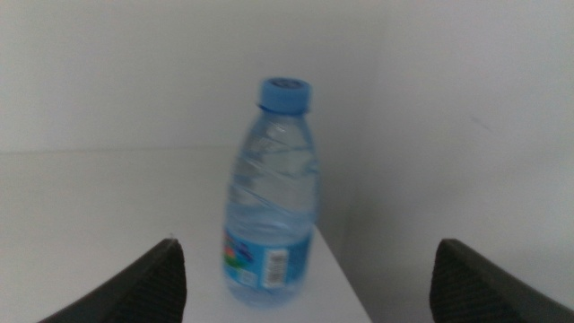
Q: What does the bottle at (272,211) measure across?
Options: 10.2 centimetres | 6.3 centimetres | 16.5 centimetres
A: 6.3 centimetres
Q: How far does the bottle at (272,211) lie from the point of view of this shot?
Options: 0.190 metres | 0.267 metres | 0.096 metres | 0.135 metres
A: 0.267 metres
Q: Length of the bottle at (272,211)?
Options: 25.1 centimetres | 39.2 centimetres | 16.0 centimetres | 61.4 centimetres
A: 16.0 centimetres
